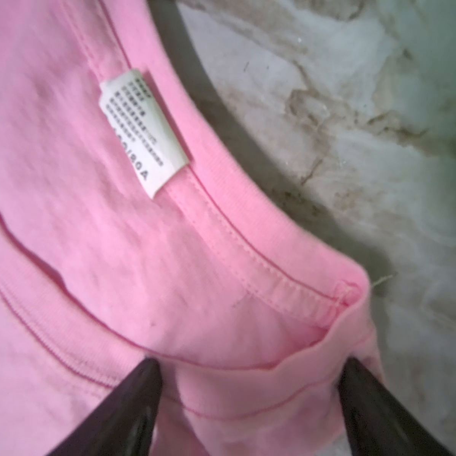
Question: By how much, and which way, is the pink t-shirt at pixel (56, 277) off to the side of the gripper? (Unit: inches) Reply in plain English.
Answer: Laterally, the pink t-shirt at pixel (56, 277) lies away from the gripper tips by 2.8 in to the left.

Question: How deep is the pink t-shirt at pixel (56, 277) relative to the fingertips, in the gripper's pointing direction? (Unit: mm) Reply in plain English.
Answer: Along the gripper's pointing direction, the pink t-shirt at pixel (56, 277) lies ahead of the fingertips by 11 mm.

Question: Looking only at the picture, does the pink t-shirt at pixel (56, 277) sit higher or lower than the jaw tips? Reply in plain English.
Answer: In the picture, the pink t-shirt at pixel (56, 277) appears higher than the jaw tips.

